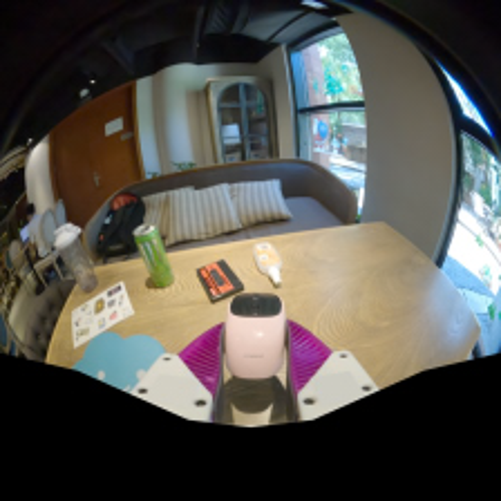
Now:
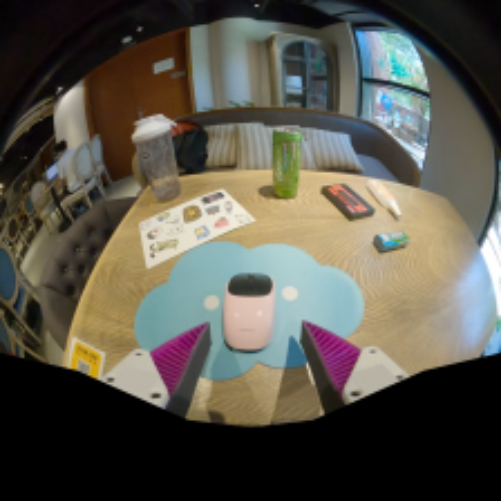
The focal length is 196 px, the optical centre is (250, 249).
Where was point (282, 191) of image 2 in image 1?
[157, 282]
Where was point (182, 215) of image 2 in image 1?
[93, 308]
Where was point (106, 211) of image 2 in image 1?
[60, 290]
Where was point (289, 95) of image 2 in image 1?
[227, 146]
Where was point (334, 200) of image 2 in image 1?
[203, 282]
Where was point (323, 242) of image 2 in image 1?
[177, 332]
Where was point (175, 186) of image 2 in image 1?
[92, 280]
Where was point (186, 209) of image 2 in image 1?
[97, 301]
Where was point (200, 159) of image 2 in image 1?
hidden
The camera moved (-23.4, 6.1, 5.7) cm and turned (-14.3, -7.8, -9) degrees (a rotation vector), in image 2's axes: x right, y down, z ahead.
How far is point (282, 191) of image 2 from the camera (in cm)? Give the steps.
In image 1: (157, 282)
Lens distortion: too large to triangulate
Estimated depth ≈ 40.5 cm
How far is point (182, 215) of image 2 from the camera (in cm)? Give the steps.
In image 1: (93, 308)
Lens distortion: too large to triangulate
Estimated depth ≈ 39.9 cm
